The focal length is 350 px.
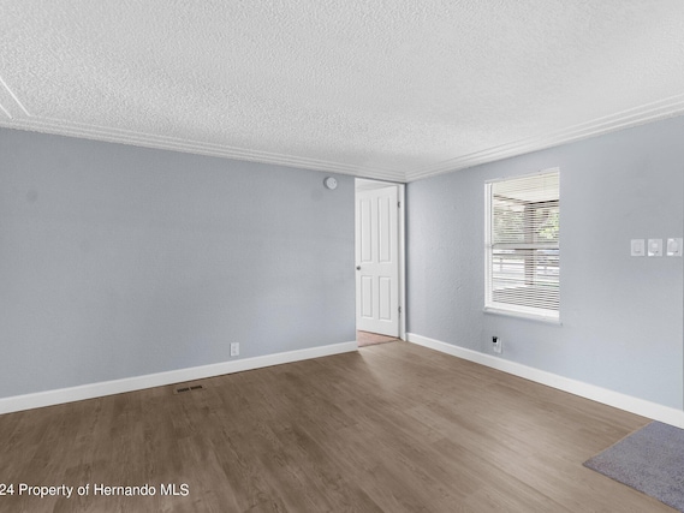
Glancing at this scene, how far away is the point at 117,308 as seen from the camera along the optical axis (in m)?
3.44

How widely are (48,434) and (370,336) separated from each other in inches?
149

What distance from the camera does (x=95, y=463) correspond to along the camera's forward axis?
2.30 m

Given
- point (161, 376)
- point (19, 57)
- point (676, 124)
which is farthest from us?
point (161, 376)

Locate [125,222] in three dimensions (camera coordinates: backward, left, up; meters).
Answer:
(-3.48, 2.07, 0.32)

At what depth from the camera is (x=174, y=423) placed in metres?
2.81

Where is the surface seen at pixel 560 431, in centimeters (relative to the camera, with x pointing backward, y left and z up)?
(-254, -160, -128)

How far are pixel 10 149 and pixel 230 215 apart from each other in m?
1.84

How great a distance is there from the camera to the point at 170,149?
3.65 meters

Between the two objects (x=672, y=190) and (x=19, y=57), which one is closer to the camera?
(x=19, y=57)

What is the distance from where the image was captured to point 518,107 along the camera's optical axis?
264cm

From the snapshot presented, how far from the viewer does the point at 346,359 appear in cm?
435

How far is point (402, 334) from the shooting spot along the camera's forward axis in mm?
5209

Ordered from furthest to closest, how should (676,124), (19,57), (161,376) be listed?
(161,376) > (676,124) > (19,57)

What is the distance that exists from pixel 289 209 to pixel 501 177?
2466mm

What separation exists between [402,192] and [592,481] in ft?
12.9

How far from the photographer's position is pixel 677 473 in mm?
2029

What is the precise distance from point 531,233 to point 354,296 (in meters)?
2.27

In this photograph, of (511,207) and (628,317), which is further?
(511,207)

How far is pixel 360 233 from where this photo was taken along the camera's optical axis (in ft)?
19.1

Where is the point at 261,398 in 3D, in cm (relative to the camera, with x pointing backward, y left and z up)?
(-326, 73, -129)

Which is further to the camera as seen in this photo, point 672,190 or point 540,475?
point 672,190

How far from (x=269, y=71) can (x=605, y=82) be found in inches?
84.0
